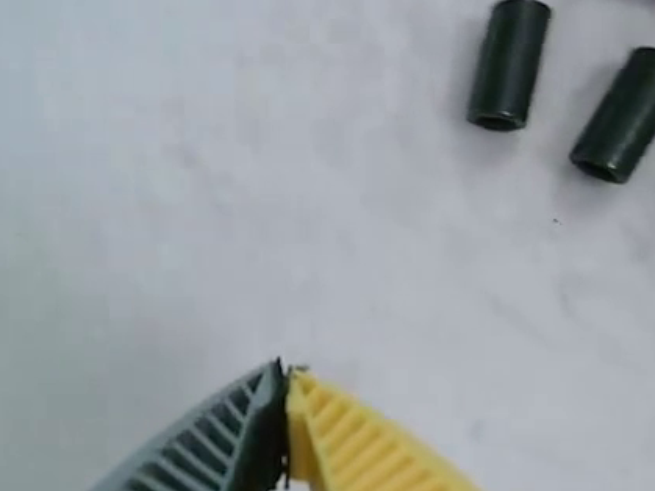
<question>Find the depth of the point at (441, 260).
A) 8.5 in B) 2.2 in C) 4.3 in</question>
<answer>A</answer>
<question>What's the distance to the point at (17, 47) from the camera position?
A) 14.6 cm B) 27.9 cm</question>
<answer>B</answer>
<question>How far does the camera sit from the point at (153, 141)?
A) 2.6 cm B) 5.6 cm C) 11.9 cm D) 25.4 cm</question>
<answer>D</answer>
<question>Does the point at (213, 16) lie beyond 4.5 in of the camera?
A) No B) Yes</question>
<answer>B</answer>
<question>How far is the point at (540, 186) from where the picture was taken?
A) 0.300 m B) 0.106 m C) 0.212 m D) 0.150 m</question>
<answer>C</answer>
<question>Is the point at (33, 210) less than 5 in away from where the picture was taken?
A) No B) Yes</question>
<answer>A</answer>
